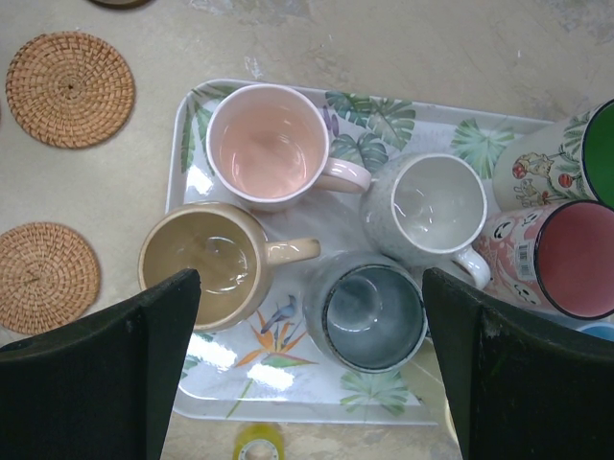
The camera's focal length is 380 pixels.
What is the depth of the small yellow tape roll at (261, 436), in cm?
35.5
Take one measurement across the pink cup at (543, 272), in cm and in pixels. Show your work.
Actual size ≈ 7.6 cm
Edges: (543, 206), (543, 310)
Apparent size = 310 - 206 = 104 px
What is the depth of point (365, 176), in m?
0.289
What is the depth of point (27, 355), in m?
0.067
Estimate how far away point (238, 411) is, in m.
0.341
